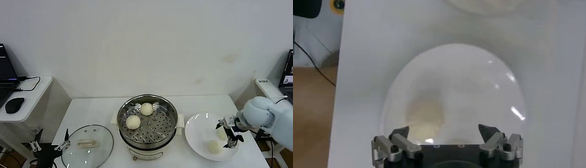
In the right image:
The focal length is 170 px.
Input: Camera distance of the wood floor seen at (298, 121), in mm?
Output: 996 mm.
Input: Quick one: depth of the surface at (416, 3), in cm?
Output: 35.7 cm.
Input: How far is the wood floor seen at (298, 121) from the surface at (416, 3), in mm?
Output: 1094 mm.
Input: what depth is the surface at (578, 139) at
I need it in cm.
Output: 45.8 cm.
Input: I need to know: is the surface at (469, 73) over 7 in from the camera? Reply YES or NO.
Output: YES.
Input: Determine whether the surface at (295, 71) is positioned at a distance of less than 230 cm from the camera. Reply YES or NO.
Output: YES.
